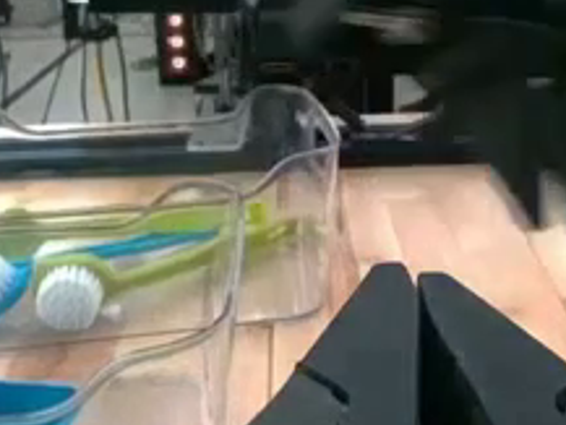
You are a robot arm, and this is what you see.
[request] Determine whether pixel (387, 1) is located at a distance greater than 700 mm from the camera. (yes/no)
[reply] no
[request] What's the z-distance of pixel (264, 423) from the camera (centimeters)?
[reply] That's 6.8 cm.
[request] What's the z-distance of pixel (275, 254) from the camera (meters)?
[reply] About 0.536 m from the camera.
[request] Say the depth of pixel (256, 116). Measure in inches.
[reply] The depth is 26.1 in.
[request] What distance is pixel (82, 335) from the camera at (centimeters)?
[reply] Roughly 49.1 cm.
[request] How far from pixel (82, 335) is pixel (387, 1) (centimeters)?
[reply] Best guess: 27.9 cm.
